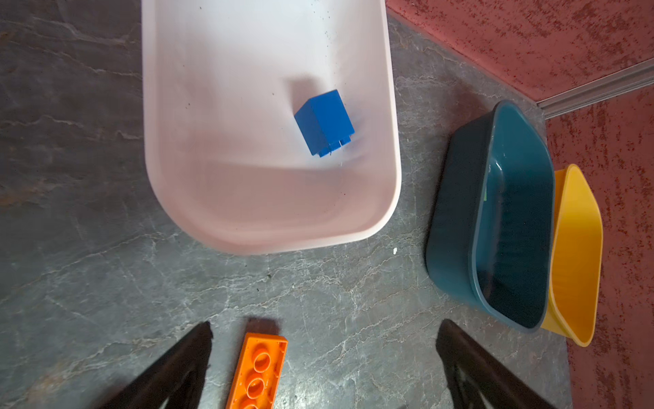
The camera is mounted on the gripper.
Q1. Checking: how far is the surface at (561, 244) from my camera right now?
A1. Looks like 0.435 metres.

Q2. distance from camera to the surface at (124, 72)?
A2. About 0.159 metres from the camera.

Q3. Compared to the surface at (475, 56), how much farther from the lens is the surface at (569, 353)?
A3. I'd say 0.083 metres.

